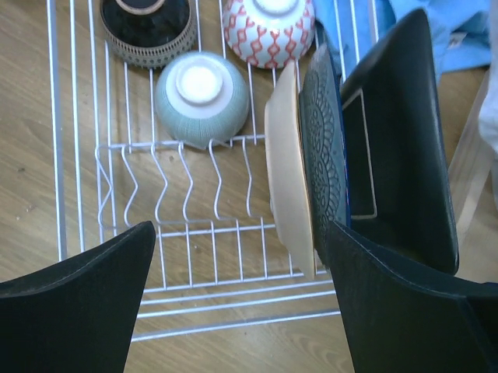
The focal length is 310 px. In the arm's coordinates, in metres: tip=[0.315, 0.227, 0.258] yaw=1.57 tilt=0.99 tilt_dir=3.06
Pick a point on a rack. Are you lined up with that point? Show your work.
Rack: pixel (223, 272)
Where the gripper would land, going straight down: (222, 225)
Gap right in the image ≈ 0.002 m
Gap up in the image ≈ -0.058 m
Image right, in the arm's axes = (cos(yaw), sin(yaw)) = (cos(1.57), sin(1.57)) = (0.001, 1.000)
Image up, in the arm's axes = (-sin(yaw), cos(yaw)) = (-1.000, 0.001)
Move = gap right · image right + gap up · image up = 0.002 · (0.001, 1.000) + (-0.058) · (-1.000, 0.001) = (0.058, 0.002) m
New position = tip + move = (0.315, 0.227) + (0.058, 0.002) = (0.373, 0.229) m
Length of the move = √(0.058² + 0.002²) = 0.058 m
Lined up (within 0.02 m)? 0.058 ≥ 0.02, so no
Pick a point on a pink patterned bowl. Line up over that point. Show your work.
Pink patterned bowl: pixel (270, 33)
Where the gripper would land, going straight down: (222, 225)
Gap right in the image ≈ 0.049 m
Gap up in the image ≈ 0.211 m
Image right, in the arm's axes = (cos(yaw), sin(yaw)) = (cos(1.57), sin(1.57)) = (0.001, 1.000)
Image up, in the arm's axes = (-sin(yaw), cos(yaw)) = (-1.000, 0.001)
Move = gap right · image right + gap up · image up = 0.049 · (0.001, 1.000) + 0.211 · (-1.000, 0.001) = (-0.211, 0.049) m
New position = tip + move = (0.315, 0.227) + (-0.211, 0.049) = (0.104, 0.276) m
Length of the move = √((-0.211)² + 0.049²) = 0.217 m
Already lined up (within 0.02 m)? 0.217 ≥ 0.02, so no
